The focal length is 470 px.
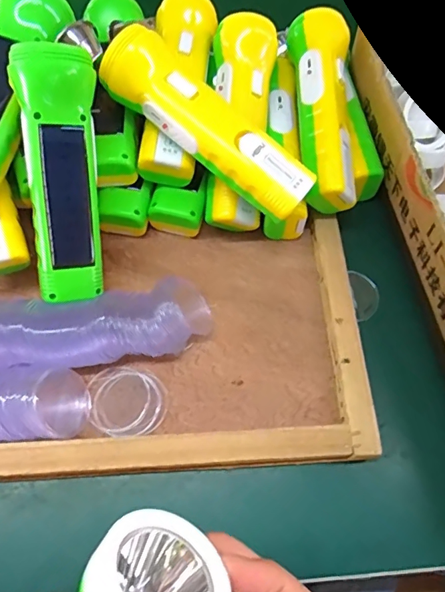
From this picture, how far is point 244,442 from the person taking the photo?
0.30 m

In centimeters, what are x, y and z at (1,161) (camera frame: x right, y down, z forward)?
(-14.5, -8.8, 30.8)

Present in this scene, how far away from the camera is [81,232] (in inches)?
12.60

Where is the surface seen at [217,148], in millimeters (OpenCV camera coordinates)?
(-3, -100, 316)

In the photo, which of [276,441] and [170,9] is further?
[170,9]

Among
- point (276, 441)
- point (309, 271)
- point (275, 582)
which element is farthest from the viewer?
point (309, 271)

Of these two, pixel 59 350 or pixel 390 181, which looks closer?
pixel 59 350

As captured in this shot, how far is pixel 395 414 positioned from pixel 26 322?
27.7 cm

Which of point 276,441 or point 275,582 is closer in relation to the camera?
point 275,582

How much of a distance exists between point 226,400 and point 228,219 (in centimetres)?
13.4

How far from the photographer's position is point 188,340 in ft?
1.13

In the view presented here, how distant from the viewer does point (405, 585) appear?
26.53 inches

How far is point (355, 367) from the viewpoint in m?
0.32

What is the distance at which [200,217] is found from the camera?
368mm

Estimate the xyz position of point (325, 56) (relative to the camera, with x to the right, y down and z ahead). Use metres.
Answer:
(0.082, -0.192, 0.374)

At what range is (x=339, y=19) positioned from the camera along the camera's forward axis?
38.3cm

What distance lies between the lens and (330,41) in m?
0.38

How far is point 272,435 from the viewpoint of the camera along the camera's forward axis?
0.30 meters

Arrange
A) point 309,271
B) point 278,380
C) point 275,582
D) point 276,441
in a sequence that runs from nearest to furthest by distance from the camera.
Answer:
1. point 275,582
2. point 276,441
3. point 278,380
4. point 309,271

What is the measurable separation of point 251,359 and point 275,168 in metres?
0.14

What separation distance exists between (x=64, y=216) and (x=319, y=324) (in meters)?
0.20

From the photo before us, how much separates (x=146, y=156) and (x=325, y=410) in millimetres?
221

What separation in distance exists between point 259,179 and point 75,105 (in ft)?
0.42
